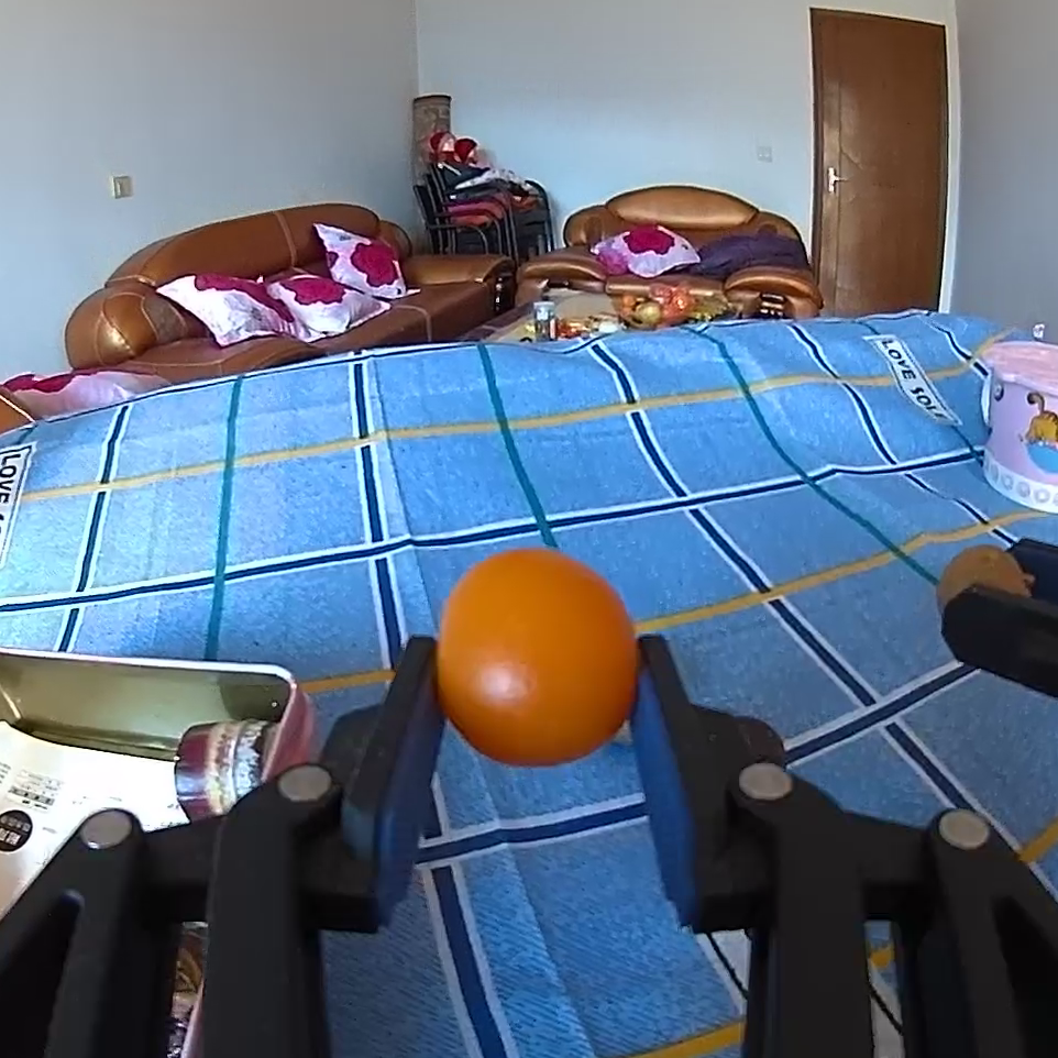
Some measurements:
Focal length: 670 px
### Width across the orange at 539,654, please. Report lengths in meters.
0.033 meters.

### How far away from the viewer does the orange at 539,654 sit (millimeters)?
101 millimeters.

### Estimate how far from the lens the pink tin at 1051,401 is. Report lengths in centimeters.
29.5 centimeters.

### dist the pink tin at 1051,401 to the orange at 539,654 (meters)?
0.358 meters.

